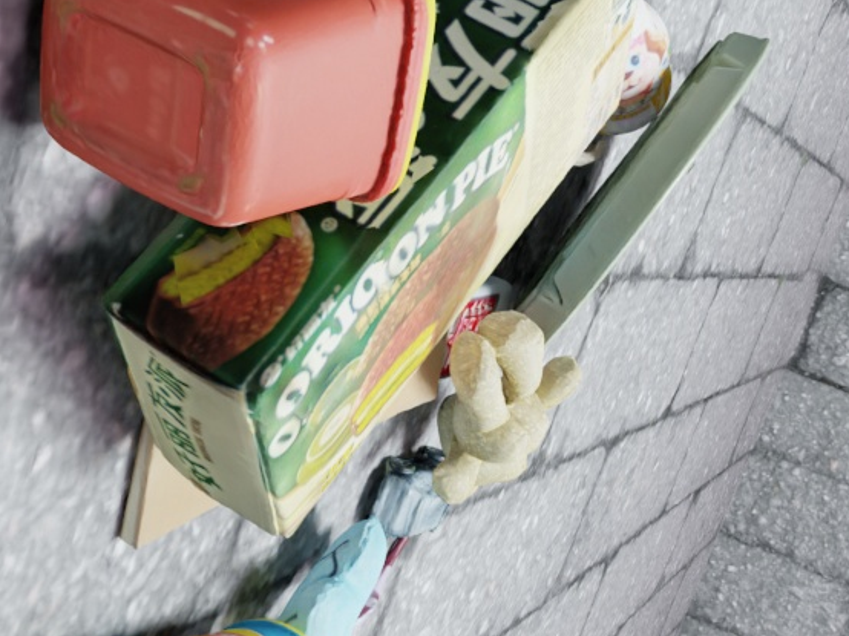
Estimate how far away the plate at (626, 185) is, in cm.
81.4
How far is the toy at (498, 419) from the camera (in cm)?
73.1
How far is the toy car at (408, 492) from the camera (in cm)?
78.9
